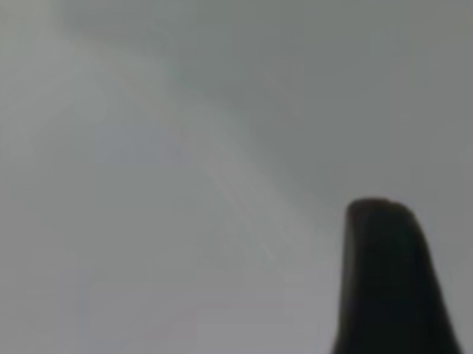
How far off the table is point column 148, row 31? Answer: roughly 0.0 centimeters
